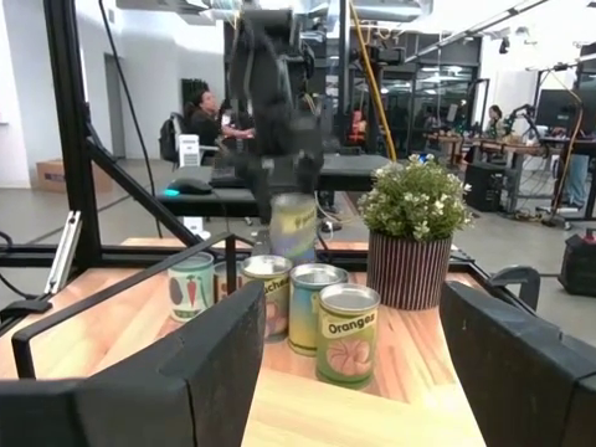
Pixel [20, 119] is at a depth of 462 cm.
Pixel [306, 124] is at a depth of 52 cm.
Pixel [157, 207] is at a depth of 75 cm.
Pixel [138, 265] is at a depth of 77 cm.
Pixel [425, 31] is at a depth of 489 cm.
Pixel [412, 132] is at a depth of 510 cm.
